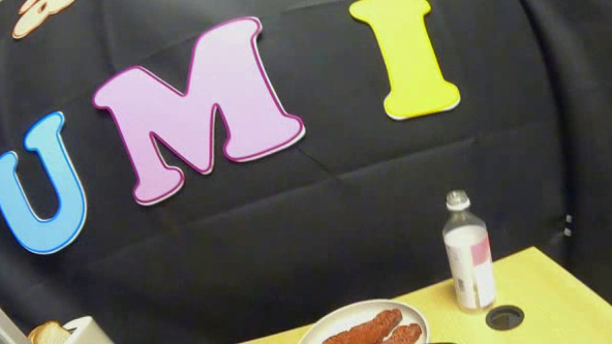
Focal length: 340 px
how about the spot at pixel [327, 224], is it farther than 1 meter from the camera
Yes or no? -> no
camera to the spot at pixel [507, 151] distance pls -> approximately 61.1 centimeters
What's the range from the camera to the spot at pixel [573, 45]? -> approximately 49.6 centimeters
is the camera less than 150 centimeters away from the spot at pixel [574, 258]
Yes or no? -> yes
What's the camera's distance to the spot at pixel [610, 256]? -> approximately 50.4 centimeters
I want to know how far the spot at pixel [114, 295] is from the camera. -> approximately 61.9 centimeters
